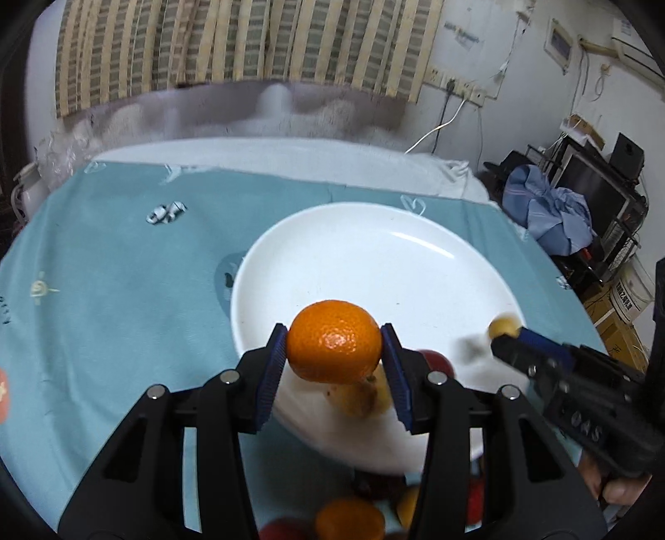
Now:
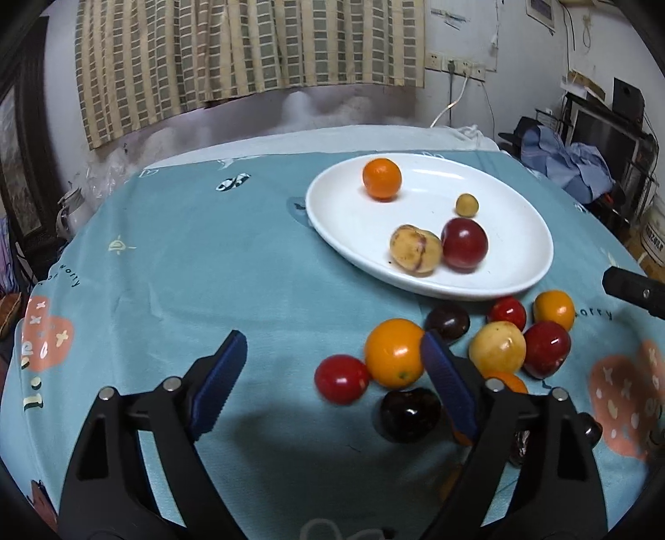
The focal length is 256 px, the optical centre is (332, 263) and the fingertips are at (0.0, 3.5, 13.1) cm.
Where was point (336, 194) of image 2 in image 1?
[279, 266]
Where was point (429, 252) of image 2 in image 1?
[378, 408]
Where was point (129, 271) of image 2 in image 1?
[50, 327]
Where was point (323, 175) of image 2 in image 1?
[270, 233]
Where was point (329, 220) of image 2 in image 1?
[254, 319]
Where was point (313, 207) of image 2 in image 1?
[241, 292]
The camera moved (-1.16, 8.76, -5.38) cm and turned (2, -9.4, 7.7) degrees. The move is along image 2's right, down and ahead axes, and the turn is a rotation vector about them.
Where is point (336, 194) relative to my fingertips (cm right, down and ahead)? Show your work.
Same point in image 1: (279, 266)
Lens distortion: small
Corrected for the turn = (279, 266) rotated by (-2, 9.4, -7.7) degrees = (323, 279)
Parallax in y = 279 − 194 = 85 px
Pixels from centre = 279 − 263 = 16 px
Depth = (focal length × move down − pixels from centre × move ahead) / parallax = (256 × 8.76 − 16 × (-5.38)) / 85 = (2242.56 − (-86.08)) / 85 = 2328.64 / 85 = 27.4 cm
Right of the camera ≈ 0.4 cm
Down from the camera ≈ -7.6 cm
Offset = (right, down, depth) − fingertips = (0.4, -7.6, 27.4) − (0.0, 3.5, 13.1) = (0.4, -11.1, 14.3) cm
Is that point where the fingertips would close? no
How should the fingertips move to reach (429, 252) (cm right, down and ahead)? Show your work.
Same point in image 1: (378, 408)
Lens distortion: too large to triangulate
Depth ≈ 17.2 cm
Right of the camera ≈ 6.9 cm
Down from the camera ≈ -0.8 cm
Offset = (right, down, depth) − fingertips = (6.9, -0.8, 17.2) − (0.0, 3.5, 13.1) = (6.9, -4.3, 4.1) cm
Is that point where the fingertips would close? no
